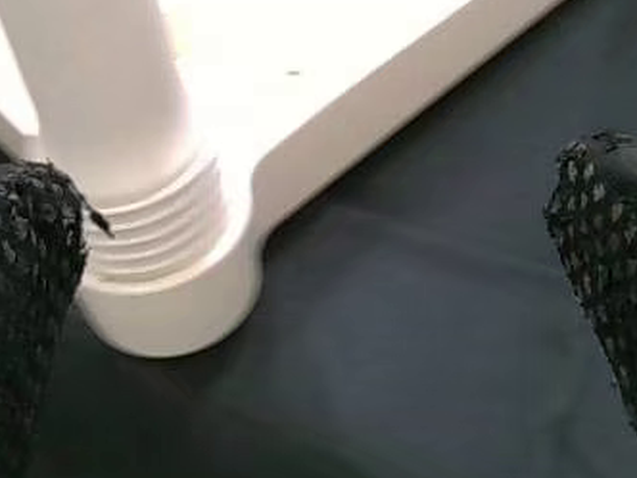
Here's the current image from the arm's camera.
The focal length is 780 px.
For the log: distance between point (620, 73) and point (476, 68) in inches? Roughly is fine. 2 in
Is point (210, 465) in excess of 6 in from the lens? Yes
Between point (620, 73) and point (54, 179), which is nearer the lens? Point (54, 179)
Distance from camera to point (171, 377): does it exceed 17 in? No
Point (476, 68) or point (411, 419), which one's closer? Point (411, 419)
Could you estimate how far point (190, 440) is from the camera in inches? Roughly is fine. 8 in
